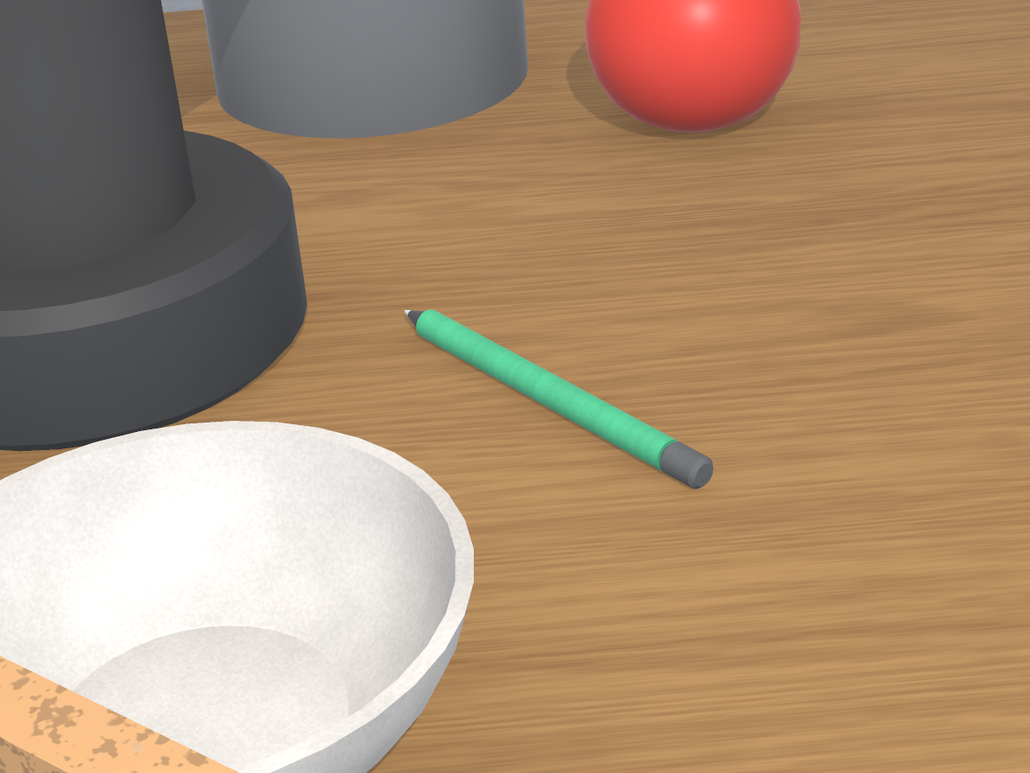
1. which one is more distant the pen at pixel [566, 398] or the spot at pixel [809, 223]
The spot at pixel [809, 223]
2. Check: the spot at pixel [808, 178] nearer than 1000 mm to camera? Answer yes or no.
Yes
3. Is the spot at pixel [70, 156] nearer to the point the photo was taken from than the spot at pixel [669, 19]? Answer yes or no.
Yes
4. Can you tell me which is farther away, the spot at pixel [429, 20] or the spot at pixel [262, 370]?
The spot at pixel [429, 20]
5. How far does the camera sit from the spot at pixel [39, 259] (millimeters)?
376 mm
6. In three-dimensional space, how far apart are the spot at pixel [39, 259] and the pen at pixel [566, 398] (millimeters)?
119 mm
